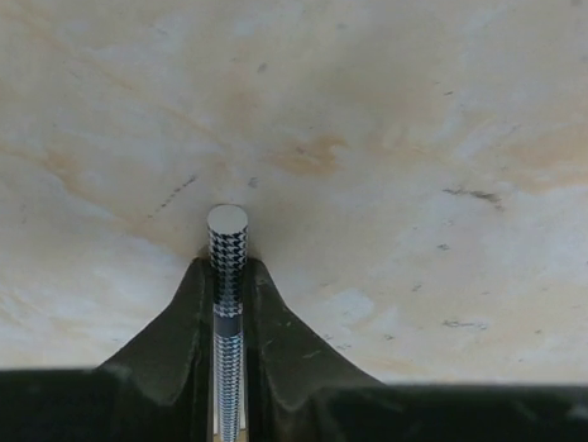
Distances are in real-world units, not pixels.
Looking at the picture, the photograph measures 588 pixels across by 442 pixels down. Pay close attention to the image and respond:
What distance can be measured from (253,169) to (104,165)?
3.6 cm

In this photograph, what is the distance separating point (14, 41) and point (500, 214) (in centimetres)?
10.9

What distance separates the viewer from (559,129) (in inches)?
4.23

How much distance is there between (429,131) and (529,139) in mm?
19

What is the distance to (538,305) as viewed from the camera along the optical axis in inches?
5.83

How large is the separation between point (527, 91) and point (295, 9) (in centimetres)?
4.4

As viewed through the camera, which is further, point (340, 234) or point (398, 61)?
point (340, 234)

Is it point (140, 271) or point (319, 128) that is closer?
point (319, 128)

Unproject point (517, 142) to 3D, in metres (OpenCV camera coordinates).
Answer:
(0.043, -0.015, 0.110)

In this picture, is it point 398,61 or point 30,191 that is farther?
point 30,191

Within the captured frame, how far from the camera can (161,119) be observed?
11.4 cm

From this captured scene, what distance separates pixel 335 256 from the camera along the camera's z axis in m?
0.142

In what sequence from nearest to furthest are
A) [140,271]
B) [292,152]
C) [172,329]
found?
[172,329] → [292,152] → [140,271]

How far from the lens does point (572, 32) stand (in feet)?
0.304

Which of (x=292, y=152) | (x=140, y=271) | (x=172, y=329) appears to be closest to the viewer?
(x=172, y=329)

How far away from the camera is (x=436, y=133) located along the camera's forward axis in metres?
0.110

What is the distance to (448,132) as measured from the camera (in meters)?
0.110

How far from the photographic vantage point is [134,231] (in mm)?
143

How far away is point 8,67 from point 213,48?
4.5 cm

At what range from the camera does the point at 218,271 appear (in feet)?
0.463

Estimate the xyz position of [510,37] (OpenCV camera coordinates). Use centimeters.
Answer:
(3.6, -3.1, 9.4)

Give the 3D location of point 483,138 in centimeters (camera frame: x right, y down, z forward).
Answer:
(3.6, -1.6, 11.0)

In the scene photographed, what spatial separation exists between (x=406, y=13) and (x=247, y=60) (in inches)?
1.15
